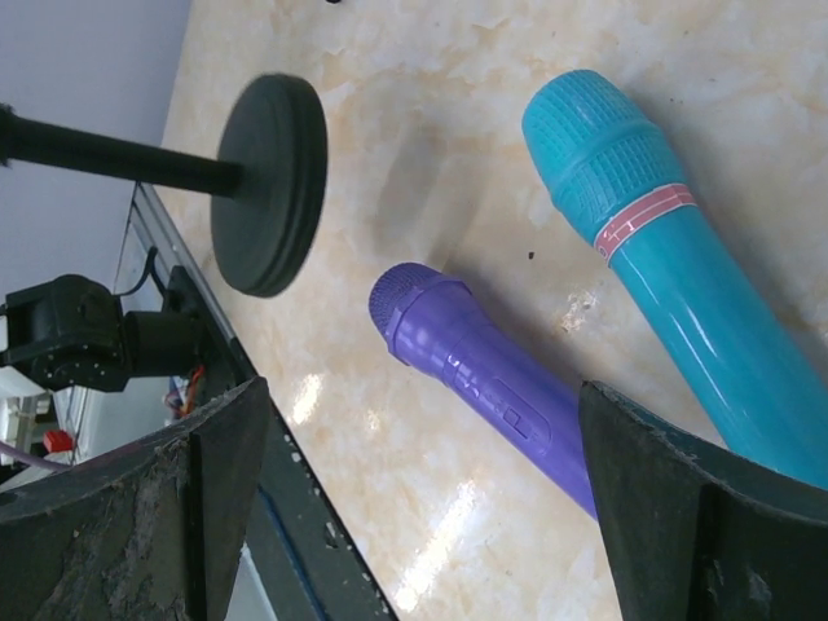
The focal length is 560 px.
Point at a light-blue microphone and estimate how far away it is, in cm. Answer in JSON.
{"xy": [600, 149], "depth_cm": 19.1}
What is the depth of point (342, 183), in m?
0.38
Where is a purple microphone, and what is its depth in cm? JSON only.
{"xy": [440, 333], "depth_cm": 25.0}
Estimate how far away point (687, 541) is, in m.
0.09
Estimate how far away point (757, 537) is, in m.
0.07
